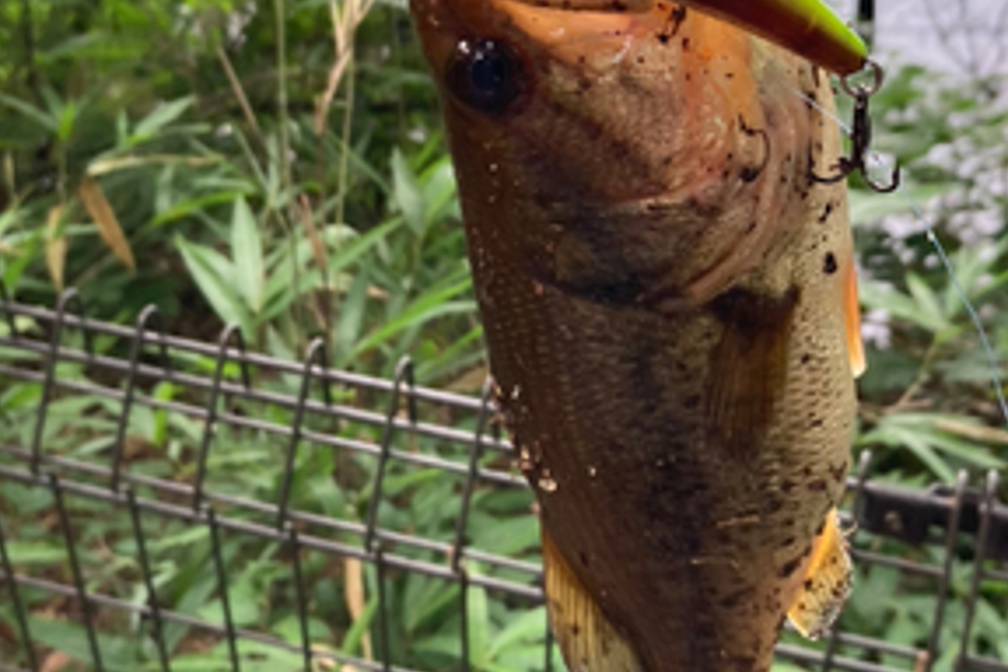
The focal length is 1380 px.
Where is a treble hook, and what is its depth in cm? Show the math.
Location: (862, 131)
Edges: (866, 64), (876, 194)
Size in the image = √((876 − 866)² + (194 − 64)²) = 130 px
Physical size ≈ 2.8 cm
Depth = focal length × physical size / size in the image = 1380 × 2.8 / 130 = 29.7 cm
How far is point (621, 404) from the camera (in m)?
0.345
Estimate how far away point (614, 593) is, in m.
0.381
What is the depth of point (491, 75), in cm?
31.8
